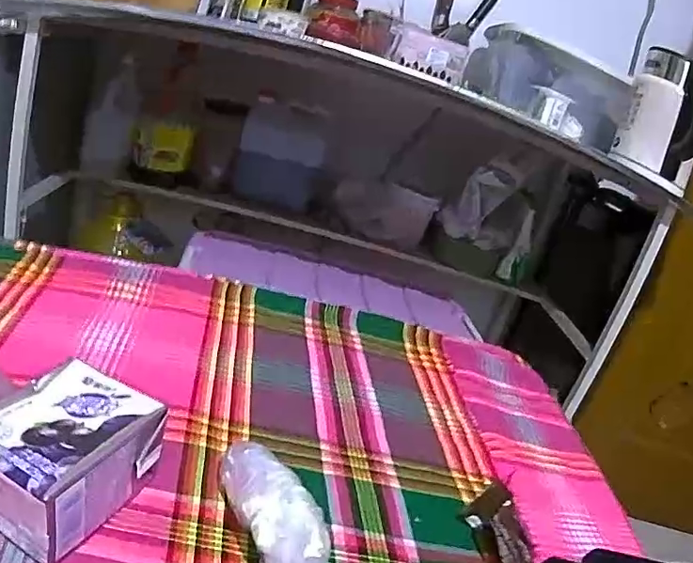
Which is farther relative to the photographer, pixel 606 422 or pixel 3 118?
pixel 606 422

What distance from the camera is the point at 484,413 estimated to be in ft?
1.23

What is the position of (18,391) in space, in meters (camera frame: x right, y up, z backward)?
(-0.127, -0.037, -0.196)

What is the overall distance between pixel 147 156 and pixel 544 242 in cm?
87.6

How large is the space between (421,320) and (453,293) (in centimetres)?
32.9

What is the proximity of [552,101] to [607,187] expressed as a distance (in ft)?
1.87

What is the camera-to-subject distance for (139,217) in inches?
45.76

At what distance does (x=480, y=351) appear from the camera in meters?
0.47

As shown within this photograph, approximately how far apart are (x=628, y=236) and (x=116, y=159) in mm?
1093

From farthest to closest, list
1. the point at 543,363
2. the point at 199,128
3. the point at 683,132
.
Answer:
the point at 543,363, the point at 199,128, the point at 683,132

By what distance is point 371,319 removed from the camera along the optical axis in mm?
440

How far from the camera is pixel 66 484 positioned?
0.16m

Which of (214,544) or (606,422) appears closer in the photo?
(214,544)

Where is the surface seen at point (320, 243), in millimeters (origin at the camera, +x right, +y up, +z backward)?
(-51, 77, -1175)

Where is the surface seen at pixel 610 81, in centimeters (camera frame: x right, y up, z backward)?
(51.2, 42.0, -100.1)

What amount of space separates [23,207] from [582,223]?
3.685 ft

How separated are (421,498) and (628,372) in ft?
3.37

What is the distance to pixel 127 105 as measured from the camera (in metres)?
1.02

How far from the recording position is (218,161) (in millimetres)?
1119

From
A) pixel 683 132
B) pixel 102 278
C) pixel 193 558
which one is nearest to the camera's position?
pixel 193 558

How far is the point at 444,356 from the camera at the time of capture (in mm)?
429

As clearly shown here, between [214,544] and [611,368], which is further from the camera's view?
[611,368]

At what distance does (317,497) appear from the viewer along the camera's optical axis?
24.6 cm
